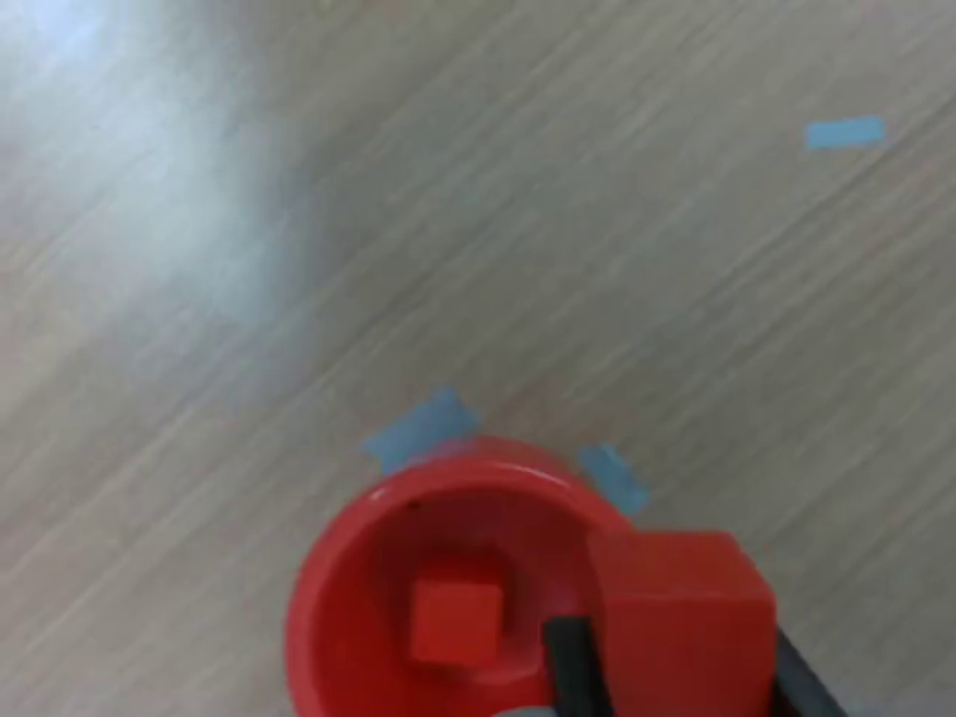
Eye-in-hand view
Tell me the distance from the camera to the red cube at pixel x=459, y=589. Round it. Answer: Approximately 0.26 m
Planning a pinch grasp: is the red cube at pixel x=459, y=589 narrower than the 0.05 m finger gap? Answer: Yes
